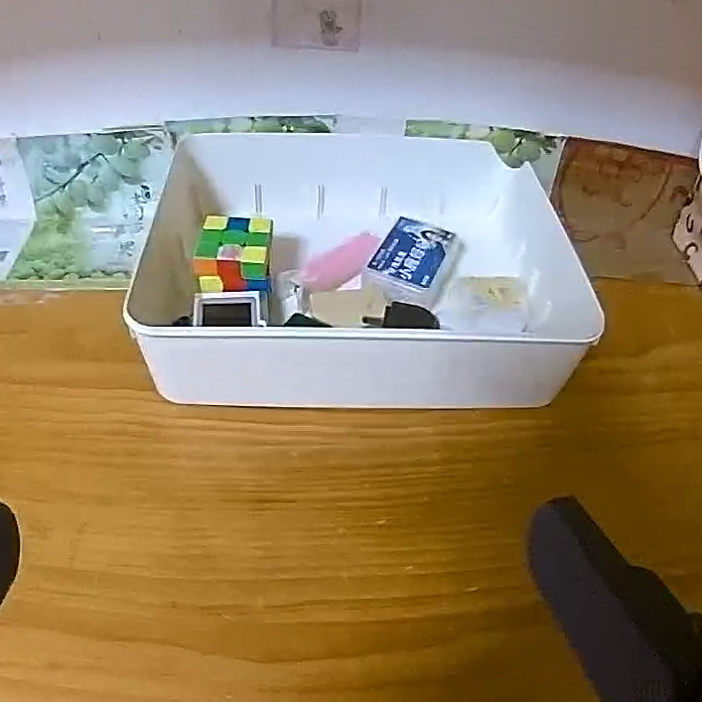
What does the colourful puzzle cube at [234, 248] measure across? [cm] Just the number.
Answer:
5.7
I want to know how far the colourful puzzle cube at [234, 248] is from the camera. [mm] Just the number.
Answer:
463
